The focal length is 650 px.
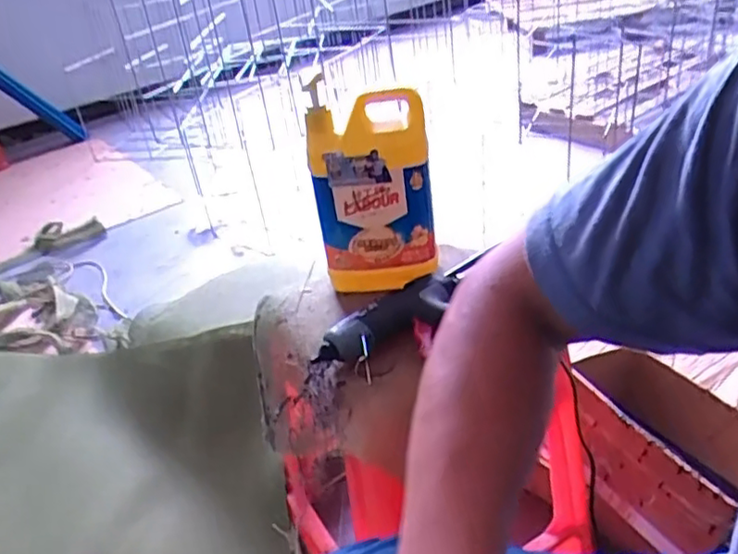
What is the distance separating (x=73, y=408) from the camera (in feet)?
4.084

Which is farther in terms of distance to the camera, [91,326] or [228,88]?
[228,88]

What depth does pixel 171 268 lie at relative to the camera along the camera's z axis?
2.009m

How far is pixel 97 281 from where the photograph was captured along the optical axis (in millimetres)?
1942

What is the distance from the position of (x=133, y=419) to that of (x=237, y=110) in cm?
112.1

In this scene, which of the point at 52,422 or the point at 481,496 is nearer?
the point at 481,496

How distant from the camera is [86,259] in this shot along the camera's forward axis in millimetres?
2105

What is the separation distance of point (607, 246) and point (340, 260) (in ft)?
1.682

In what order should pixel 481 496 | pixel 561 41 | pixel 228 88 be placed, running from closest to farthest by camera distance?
pixel 481 496
pixel 228 88
pixel 561 41

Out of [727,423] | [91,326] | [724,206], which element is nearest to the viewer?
[724,206]

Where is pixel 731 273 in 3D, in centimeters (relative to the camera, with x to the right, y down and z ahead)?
(17.0, -0.2, 30.5)

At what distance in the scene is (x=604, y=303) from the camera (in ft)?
1.129

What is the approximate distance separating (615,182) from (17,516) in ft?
3.556

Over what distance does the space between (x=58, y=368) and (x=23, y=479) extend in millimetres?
312

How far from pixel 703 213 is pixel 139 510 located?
1050 millimetres

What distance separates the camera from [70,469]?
1.143 m

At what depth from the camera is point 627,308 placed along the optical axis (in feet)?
1.113

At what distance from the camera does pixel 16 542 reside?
1.022 metres

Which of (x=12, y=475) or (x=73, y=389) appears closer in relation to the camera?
(x=12, y=475)

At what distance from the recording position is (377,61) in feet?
7.401

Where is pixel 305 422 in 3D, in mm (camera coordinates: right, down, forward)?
(-72, 163, 728)

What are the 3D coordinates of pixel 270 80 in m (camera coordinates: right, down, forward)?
(-0.329, -0.659, 2.178)

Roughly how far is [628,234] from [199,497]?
96.7cm
